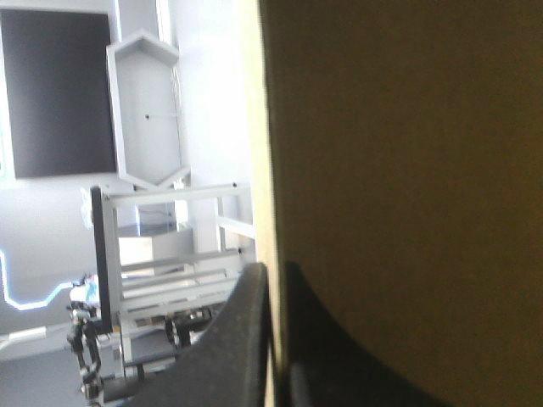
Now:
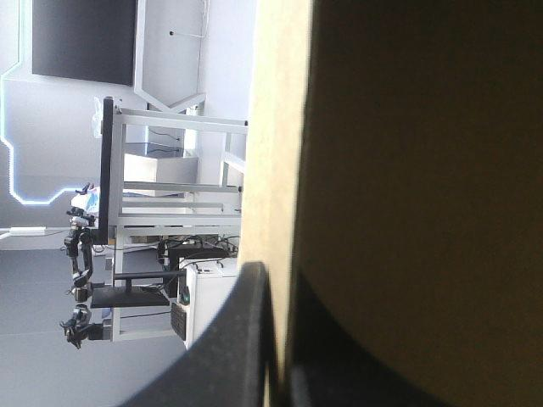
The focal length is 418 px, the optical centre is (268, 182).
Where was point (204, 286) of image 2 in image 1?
hidden
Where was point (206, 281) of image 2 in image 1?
hidden
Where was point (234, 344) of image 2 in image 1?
on the gripper
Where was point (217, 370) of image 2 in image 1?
on the gripper
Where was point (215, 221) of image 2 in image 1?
[220, 287]
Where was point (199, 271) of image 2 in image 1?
hidden
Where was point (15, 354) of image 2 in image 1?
out of view
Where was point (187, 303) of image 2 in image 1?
hidden
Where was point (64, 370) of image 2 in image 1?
out of view
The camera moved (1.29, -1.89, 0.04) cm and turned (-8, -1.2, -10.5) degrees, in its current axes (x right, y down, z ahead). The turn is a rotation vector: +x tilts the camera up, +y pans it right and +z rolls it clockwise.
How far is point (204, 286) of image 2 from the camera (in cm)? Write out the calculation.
In image 1: hidden, so can't triangulate
Depth by eye ≈ 265.5 cm
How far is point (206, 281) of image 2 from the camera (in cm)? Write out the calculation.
In image 1: hidden, so can't triangulate
Depth by eye ≈ 265.0 cm
